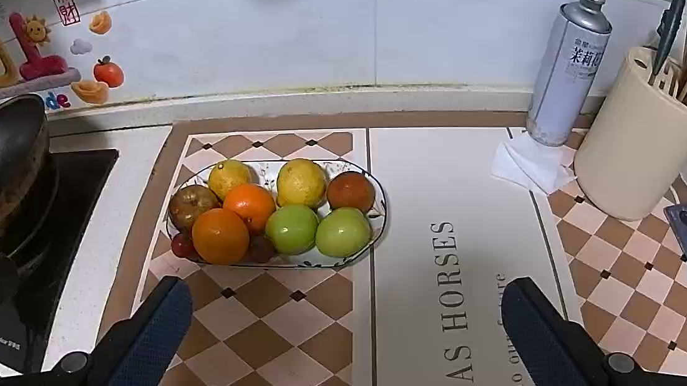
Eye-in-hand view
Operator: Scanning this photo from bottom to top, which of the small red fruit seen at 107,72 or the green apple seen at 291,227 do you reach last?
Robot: The small red fruit.
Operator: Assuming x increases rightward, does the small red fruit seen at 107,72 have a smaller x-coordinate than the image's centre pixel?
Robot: Yes.
